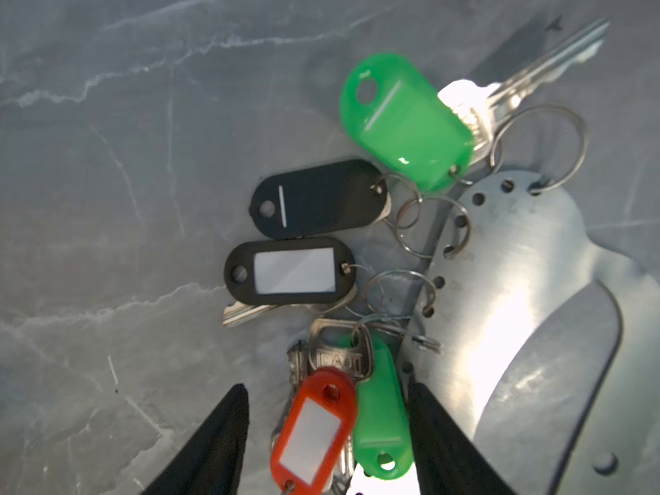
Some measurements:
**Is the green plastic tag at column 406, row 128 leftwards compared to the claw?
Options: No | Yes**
No

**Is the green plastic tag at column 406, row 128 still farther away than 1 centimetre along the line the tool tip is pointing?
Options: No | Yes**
Yes

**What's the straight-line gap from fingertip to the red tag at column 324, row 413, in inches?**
0.2 inches

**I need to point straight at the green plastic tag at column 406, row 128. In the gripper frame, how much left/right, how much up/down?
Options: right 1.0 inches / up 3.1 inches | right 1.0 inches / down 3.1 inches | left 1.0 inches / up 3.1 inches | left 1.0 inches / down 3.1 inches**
right 1.0 inches / up 3.1 inches

